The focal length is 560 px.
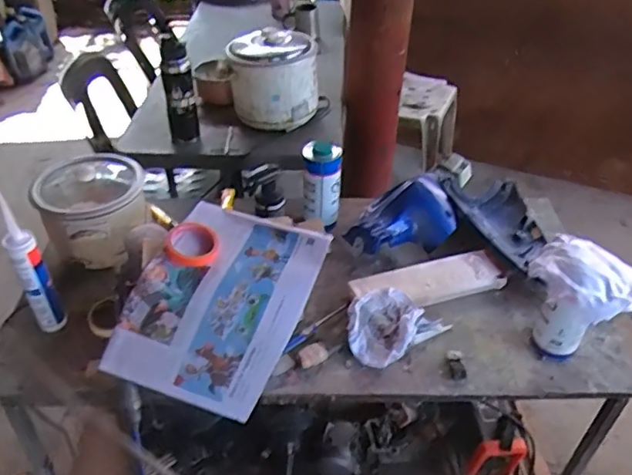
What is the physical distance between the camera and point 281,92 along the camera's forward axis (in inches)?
55.80

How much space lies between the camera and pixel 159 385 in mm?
956

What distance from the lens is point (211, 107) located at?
64.56 inches

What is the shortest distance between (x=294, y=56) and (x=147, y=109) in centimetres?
48.6

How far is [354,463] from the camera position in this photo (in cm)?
129.2

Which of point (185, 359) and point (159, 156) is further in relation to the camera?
point (159, 156)

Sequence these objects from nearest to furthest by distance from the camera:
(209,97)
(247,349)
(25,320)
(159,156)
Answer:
(247,349)
(25,320)
(159,156)
(209,97)

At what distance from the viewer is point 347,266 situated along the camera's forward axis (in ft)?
4.040

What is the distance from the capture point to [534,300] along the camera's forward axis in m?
1.159

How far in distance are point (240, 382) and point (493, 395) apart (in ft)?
1.491

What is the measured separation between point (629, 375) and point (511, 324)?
0.226 metres

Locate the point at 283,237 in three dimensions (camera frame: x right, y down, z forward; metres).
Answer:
(-0.060, 0.001, 1.028)

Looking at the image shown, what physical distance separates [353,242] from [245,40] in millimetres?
654

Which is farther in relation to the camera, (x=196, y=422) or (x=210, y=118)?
(x=210, y=118)

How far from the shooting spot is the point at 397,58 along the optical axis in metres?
1.593

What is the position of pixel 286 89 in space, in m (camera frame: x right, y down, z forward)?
(-0.075, -0.372, 1.418)

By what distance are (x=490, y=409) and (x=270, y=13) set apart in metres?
1.697

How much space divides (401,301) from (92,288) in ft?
2.048

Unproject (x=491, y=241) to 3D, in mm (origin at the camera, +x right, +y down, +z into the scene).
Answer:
(393, 10, 1260)

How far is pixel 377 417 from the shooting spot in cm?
137.8

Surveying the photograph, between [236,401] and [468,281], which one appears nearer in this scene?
[236,401]

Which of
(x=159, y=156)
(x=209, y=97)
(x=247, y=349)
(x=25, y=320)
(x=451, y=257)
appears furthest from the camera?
(x=209, y=97)

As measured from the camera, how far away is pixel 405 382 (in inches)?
39.89
